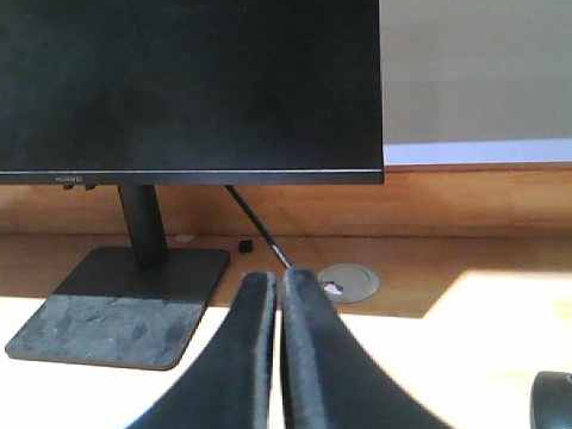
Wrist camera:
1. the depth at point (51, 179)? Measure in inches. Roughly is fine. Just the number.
20
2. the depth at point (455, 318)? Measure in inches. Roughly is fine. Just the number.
22
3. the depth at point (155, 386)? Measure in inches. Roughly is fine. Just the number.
20
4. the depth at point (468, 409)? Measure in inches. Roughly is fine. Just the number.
18
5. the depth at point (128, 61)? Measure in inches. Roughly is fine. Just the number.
18
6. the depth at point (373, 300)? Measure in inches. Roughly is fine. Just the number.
23
